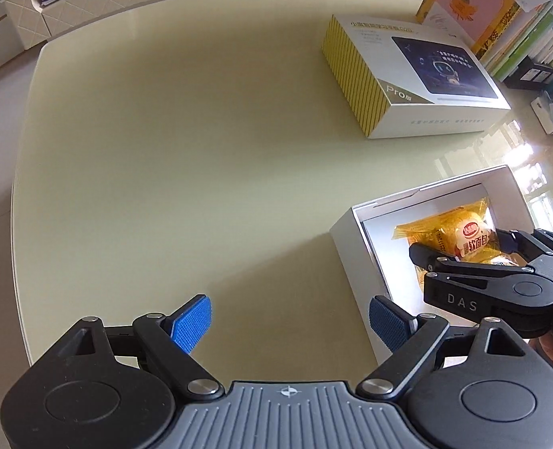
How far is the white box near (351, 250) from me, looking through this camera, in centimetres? Around 26.3 centimeters.
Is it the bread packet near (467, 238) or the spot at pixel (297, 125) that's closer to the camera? The bread packet near (467, 238) is nearer the lens.
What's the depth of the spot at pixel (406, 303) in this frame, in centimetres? About 28.3 centimeters from the camera.
